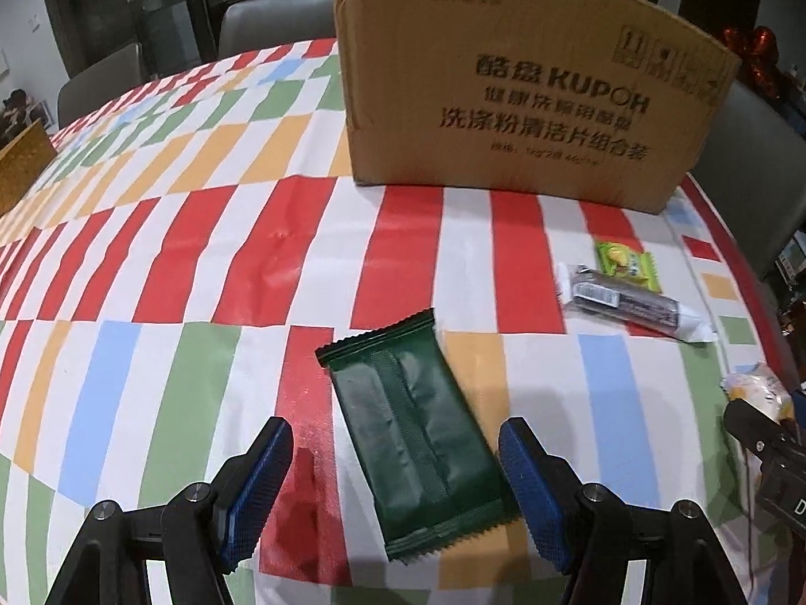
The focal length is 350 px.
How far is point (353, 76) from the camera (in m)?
0.14
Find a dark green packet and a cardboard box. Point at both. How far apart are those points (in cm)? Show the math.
Dark green packet: at (436, 481), depth ≈ 11.8 cm
Cardboard box: at (487, 71), depth ≈ 13.4 cm
Offset across the image ≈ 18.4 cm
Depth offset = 13.4 - 11.8 = 1.6 cm
Total distance = sqrt(offset across the image^2 + depth offset^2) = sqrt(18.4^2 + 1.6^2) = 18.5 cm
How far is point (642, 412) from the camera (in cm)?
13.6
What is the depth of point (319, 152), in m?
0.23
